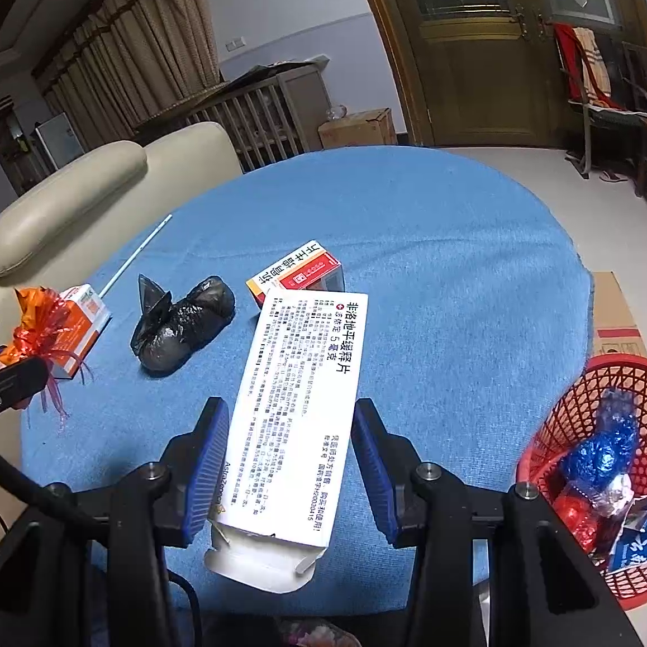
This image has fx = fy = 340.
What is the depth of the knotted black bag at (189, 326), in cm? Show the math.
Actual span ≈ 9.9 cm
Edges: (135, 326), (226, 327)
Span in pixels = √((226 − 135)² + (327 − 326)²) = 91 px
Depth = focal length × actual span / span in pixels = 340 × 9.9 / 91 = 37.0 cm
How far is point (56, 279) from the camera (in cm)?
65.1
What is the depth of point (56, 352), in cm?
15.5
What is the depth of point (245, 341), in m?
0.35
